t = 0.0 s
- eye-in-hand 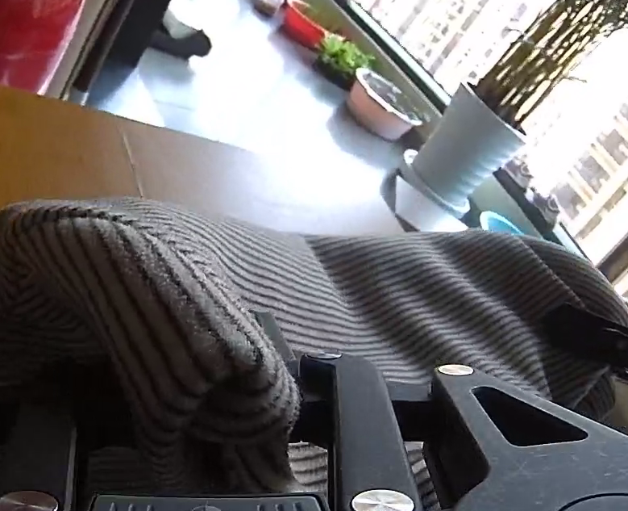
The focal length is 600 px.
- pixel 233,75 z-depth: 200.2 cm
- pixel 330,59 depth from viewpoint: 256.0 cm
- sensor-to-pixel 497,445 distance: 7.8 cm
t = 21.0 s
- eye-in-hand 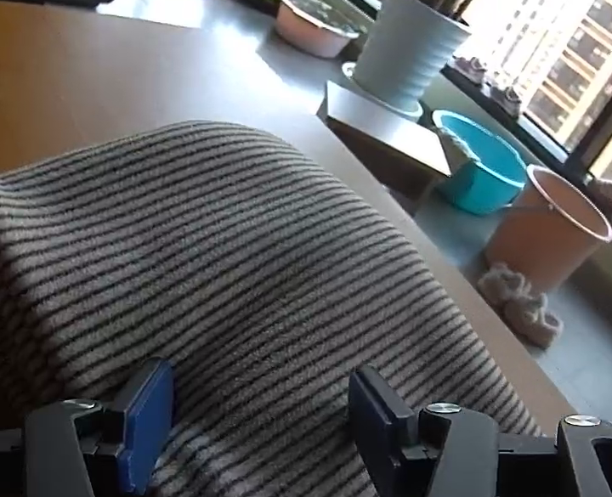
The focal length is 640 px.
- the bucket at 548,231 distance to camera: 157.8 cm
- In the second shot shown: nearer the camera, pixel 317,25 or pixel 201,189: pixel 201,189
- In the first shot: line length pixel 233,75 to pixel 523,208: 118.8 cm
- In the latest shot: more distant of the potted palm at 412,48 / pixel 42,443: the potted palm at 412,48
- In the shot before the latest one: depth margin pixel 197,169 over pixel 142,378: 32.4 cm
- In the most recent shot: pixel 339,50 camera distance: 235.2 cm
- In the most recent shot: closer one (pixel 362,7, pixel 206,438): pixel 206,438
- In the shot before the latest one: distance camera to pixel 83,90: 119.0 cm
